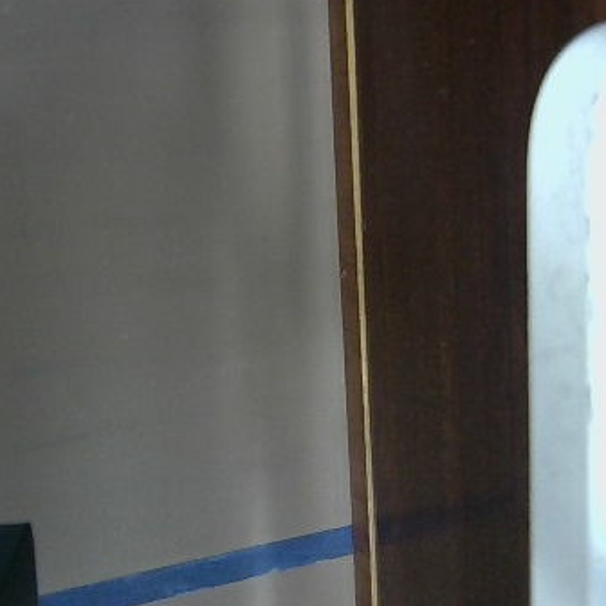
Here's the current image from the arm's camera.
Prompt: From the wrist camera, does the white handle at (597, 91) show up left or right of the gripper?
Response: Right

